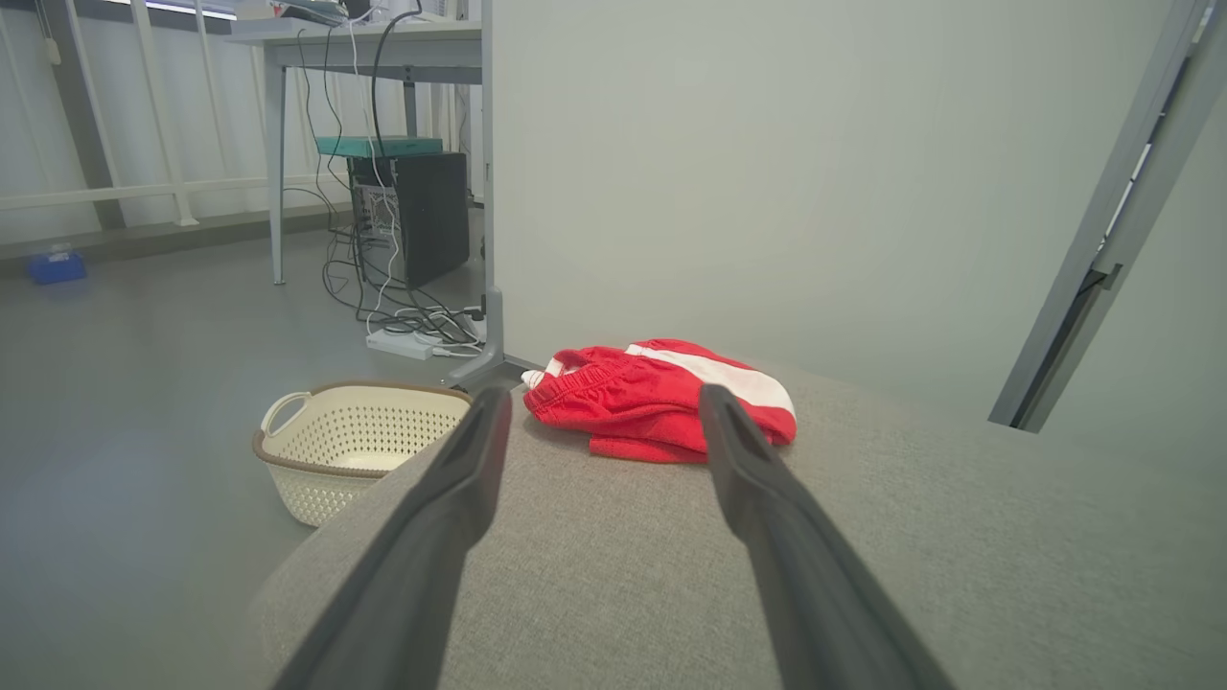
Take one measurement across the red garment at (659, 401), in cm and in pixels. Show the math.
Actual size ≈ 20.7 cm
Edge pixels: (524, 401), (790, 401)
Size in pixels = 790 - 524 = 266 px
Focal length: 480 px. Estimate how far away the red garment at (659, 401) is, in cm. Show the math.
Depth = focal length * actual size / size in pixels = 480 * 20.7 / 266 = 37.4 cm
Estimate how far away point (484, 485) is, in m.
0.08
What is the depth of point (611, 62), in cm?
77.4
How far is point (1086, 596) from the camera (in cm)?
24.5
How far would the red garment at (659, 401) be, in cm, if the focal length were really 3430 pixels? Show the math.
Depth = focal length * actual size / size in pixels = 3430 * 20.7 / 266 = 266.9 cm
